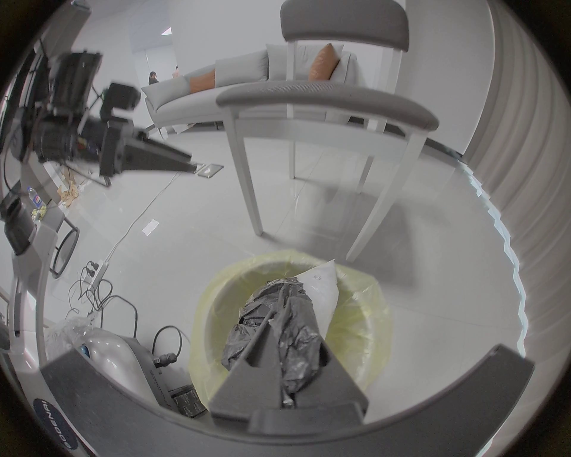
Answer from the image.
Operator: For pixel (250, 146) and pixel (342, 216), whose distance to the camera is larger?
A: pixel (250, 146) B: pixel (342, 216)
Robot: A
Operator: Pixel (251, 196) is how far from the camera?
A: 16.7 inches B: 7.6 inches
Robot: A
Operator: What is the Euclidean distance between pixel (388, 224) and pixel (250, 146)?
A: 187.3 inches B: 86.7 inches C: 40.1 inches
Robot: C
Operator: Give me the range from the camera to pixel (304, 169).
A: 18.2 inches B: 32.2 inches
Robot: B
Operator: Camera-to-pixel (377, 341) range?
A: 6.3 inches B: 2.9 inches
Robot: A
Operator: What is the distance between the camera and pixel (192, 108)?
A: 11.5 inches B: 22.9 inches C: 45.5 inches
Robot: C
